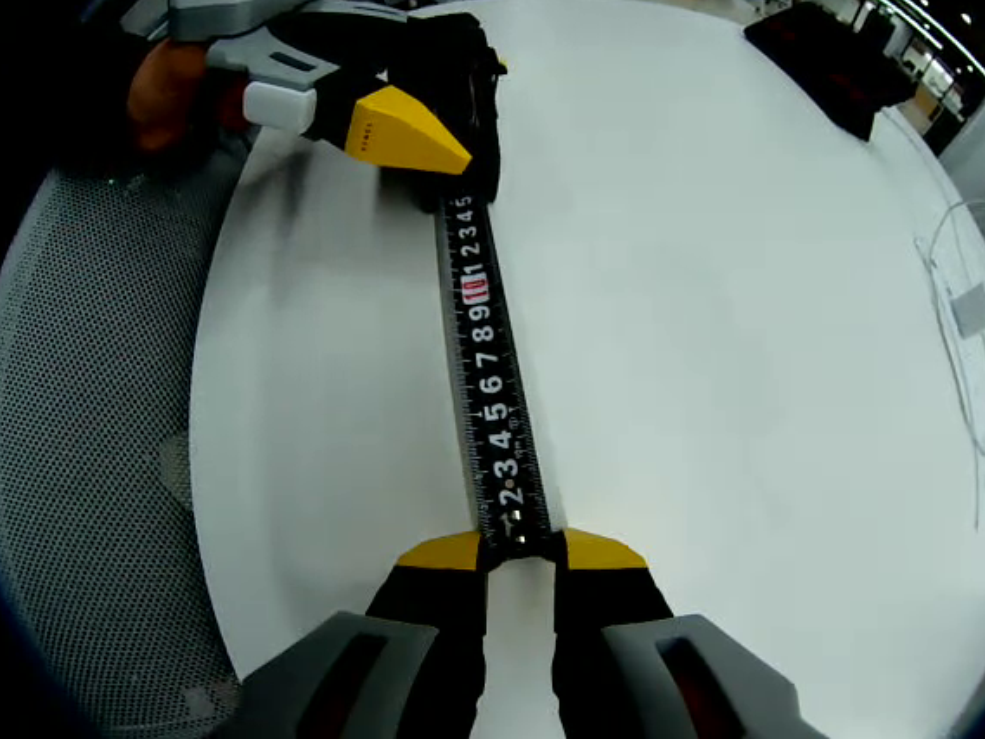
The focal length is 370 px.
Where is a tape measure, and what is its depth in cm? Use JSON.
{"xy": [495, 431], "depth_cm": 11.7}
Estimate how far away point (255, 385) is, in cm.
14.5
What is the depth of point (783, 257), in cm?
16.6
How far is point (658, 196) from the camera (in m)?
0.18
